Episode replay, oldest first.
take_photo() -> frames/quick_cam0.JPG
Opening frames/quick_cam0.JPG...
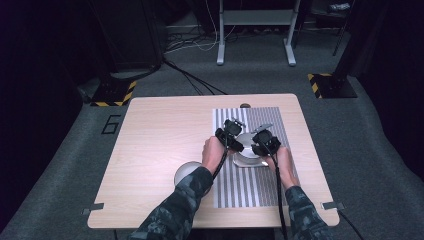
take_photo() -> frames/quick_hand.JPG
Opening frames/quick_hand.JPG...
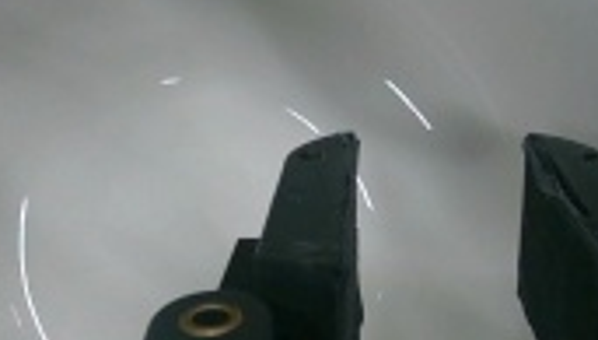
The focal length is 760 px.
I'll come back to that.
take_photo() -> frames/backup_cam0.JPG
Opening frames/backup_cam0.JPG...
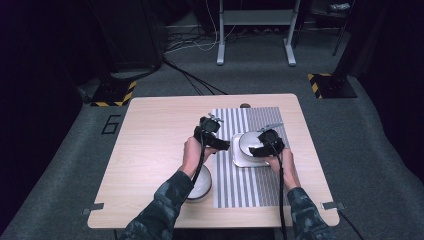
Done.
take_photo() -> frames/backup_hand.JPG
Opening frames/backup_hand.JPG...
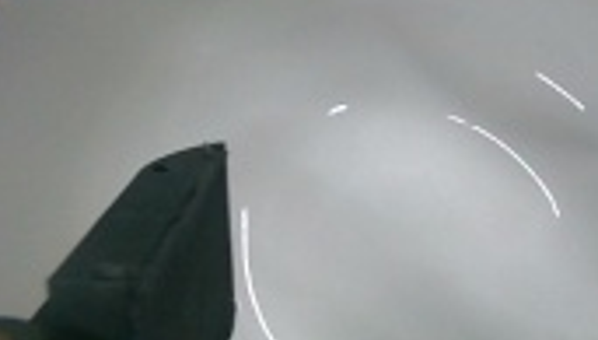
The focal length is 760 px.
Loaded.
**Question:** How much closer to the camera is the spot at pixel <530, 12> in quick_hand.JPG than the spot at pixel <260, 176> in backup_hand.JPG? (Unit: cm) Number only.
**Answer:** 5.6

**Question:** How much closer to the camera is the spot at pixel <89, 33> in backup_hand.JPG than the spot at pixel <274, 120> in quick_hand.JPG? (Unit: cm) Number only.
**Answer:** 2.5

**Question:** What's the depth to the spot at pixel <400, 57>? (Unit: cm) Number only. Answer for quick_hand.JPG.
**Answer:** 12.4

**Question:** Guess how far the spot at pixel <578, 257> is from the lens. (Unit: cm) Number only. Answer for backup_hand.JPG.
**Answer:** 14.6

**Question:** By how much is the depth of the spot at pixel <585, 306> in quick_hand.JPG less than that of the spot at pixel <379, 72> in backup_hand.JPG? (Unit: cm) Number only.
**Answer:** 7.9

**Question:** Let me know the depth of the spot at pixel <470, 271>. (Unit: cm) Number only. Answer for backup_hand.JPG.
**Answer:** 14.8

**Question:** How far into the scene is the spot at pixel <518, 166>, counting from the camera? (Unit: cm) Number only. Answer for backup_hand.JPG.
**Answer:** 15.4

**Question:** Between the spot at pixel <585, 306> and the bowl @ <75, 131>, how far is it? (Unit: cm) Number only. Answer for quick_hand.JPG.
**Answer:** 9.6

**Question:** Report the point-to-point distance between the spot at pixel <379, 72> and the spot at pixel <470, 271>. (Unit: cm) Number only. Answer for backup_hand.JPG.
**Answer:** 4.4

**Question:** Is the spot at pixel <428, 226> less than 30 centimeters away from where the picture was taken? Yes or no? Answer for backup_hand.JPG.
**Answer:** yes

